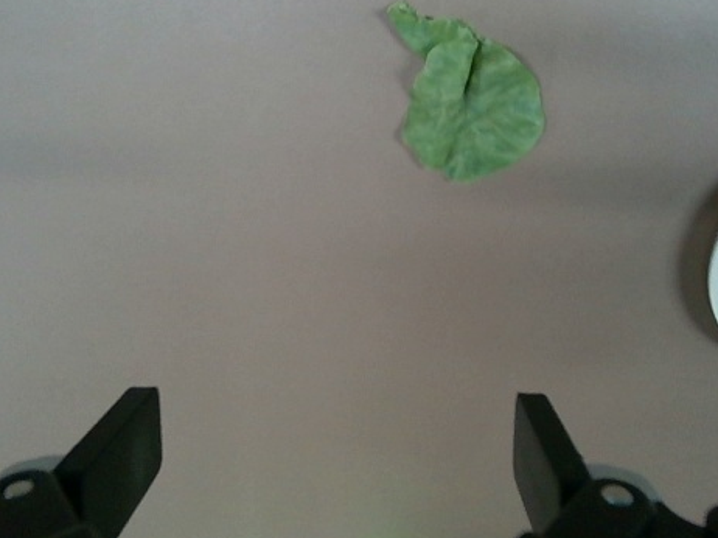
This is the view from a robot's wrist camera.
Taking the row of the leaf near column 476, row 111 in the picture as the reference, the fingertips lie below it.
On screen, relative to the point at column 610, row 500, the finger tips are higher.
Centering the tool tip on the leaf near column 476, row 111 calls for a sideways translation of 8.5 cm to the right.
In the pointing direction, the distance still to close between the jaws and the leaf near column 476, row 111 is 29.9 cm.
